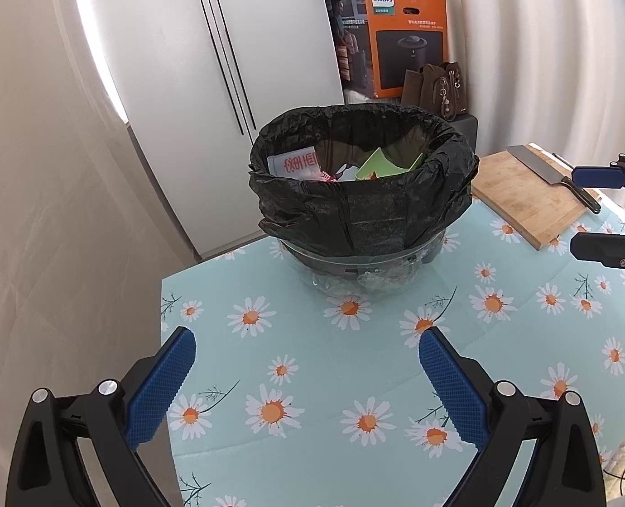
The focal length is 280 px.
Looking at this photo, what's the depth of pixel (x=255, y=408)? No need to be exact. -> 28 cm
I'd like the distance from the camera to pixel (x=466, y=249). No need to be exact. -> 38 cm
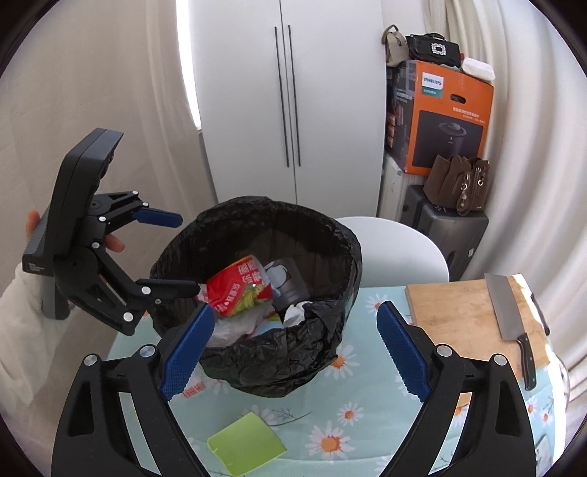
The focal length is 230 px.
Looking at this photo, what's the depth of pixel (x=378, y=187)? No need to be exact. -> 123 cm
I'd like the distance from the camera to pixel (x=331, y=235). No need to be exact. -> 28 cm
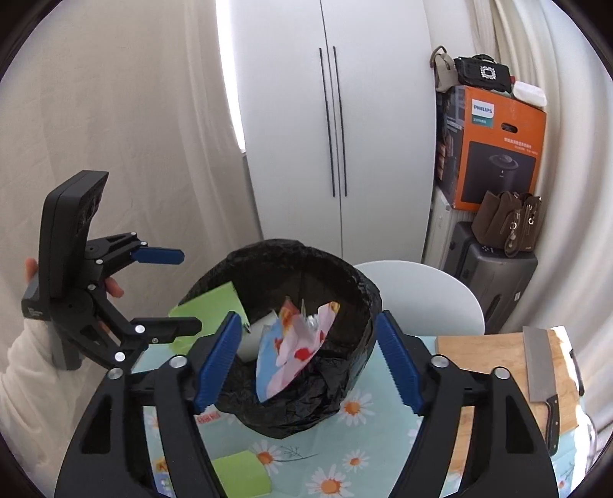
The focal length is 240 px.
Looking at this photo, what's the depth of pixel (x=351, y=200)? No need to be exact. -> 122 cm
I'd like the distance from the camera to pixel (x=181, y=127). No need to be exact. -> 70 cm
